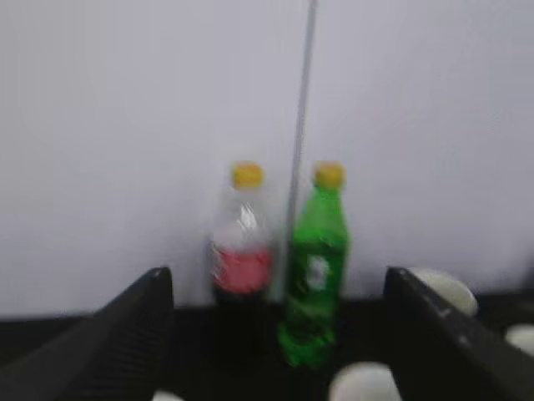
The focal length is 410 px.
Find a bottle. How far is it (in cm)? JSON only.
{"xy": [319, 241], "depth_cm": 44.7}
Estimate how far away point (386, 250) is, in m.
0.604
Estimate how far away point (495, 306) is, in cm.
62.5
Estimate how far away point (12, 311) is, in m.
0.562
